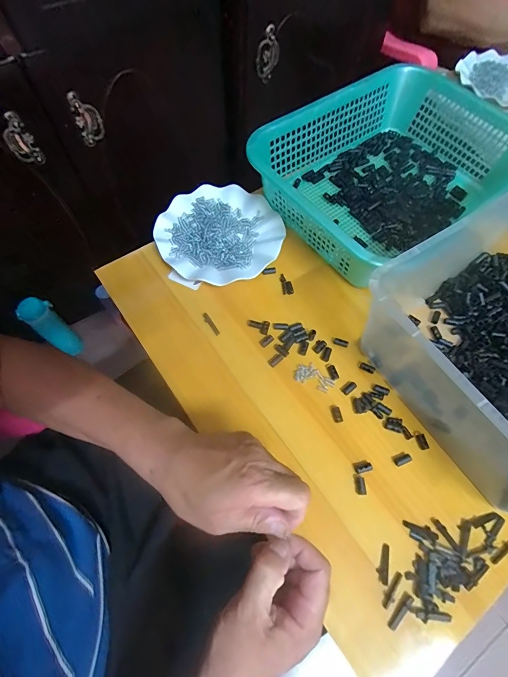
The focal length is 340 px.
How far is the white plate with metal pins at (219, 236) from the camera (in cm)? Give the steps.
Edges: (152, 236), (285, 236)
Real size ≈ 20.1 cm
Size in pixels = 285 - 152 = 133 px
Depth = focal length × real size / size in pixels = 340 × 20.1 / 133 = 51.4 cm
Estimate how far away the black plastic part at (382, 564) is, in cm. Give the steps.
Edges: (384, 543), (383, 585)
Real size ≈ 4.3 cm
Size in pixels = √((384 - 383)² + (585 - 543)²) = 42 px
Depth = focal length × real size / size in pixels = 340 × 4.3 / 42 = 34.8 cm
